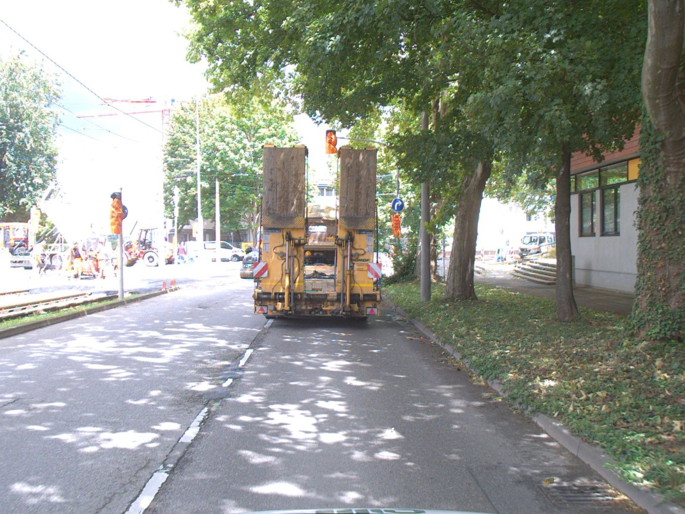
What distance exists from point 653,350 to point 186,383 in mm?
5146

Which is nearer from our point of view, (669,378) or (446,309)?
(669,378)

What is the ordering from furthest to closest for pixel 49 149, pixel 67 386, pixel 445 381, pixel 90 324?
1. pixel 49 149
2. pixel 90 324
3. pixel 445 381
4. pixel 67 386

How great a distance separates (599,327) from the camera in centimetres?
1102

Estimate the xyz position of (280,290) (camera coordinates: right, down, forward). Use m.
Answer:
(-1.20, 0.62, 13.40)

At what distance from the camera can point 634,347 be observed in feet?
24.9

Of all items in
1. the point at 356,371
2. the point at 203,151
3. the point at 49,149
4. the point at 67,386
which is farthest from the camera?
the point at 49,149

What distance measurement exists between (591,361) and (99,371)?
19.2 feet

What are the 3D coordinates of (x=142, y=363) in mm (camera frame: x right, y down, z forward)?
(-2678, 1361, 9237)

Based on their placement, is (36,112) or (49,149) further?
(49,149)

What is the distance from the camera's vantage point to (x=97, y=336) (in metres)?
12.1

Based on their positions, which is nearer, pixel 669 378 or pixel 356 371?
pixel 669 378

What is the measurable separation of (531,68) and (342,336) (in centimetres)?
626

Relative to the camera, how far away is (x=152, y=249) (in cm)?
4828

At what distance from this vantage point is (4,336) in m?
11.5

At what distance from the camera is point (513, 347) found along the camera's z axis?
934cm

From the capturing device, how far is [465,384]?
8205mm

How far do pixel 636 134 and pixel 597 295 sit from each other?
13.4 meters

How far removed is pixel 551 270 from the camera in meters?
30.4

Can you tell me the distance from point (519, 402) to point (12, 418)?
483cm

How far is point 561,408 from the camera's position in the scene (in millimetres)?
6185

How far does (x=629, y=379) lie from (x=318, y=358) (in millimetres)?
4513

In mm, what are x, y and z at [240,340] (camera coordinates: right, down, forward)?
(-1754, 1362, 11835)
